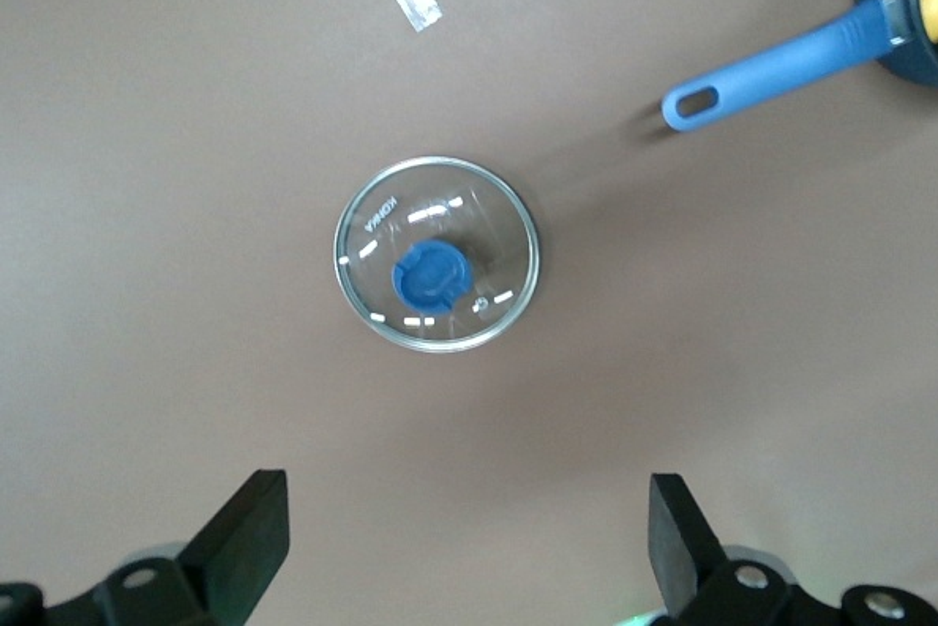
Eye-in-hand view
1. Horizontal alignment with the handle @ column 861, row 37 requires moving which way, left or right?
Right
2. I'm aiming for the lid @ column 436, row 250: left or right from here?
Left
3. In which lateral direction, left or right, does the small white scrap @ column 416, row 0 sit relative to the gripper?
Left
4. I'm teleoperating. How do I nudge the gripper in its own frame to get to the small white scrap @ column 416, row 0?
Left 2.4 in, up 8.9 in, forward 12.4 in
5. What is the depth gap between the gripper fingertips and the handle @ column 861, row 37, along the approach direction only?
9.7 in
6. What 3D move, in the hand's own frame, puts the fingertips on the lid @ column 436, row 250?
Left 1.8 in, up 1.5 in, forward 11.9 in
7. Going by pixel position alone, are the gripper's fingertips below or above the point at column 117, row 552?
Above
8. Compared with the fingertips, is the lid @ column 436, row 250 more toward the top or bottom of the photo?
Top
